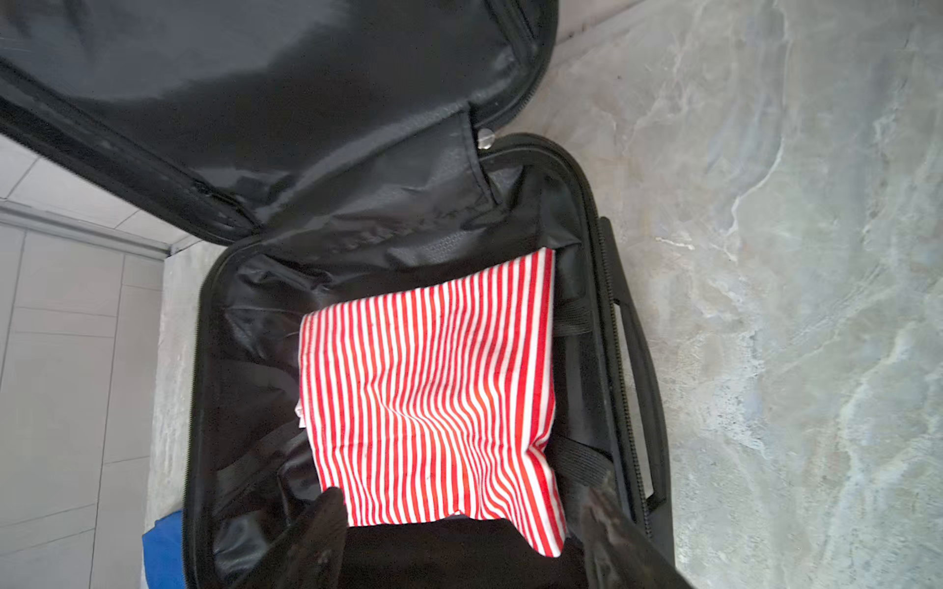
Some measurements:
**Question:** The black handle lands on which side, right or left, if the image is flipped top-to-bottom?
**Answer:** right

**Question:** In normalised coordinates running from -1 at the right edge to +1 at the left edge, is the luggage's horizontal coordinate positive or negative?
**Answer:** positive

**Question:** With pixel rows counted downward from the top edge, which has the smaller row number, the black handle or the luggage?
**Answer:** the luggage

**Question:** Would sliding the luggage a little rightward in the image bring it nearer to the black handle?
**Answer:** yes

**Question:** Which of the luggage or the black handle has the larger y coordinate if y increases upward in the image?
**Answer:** the luggage

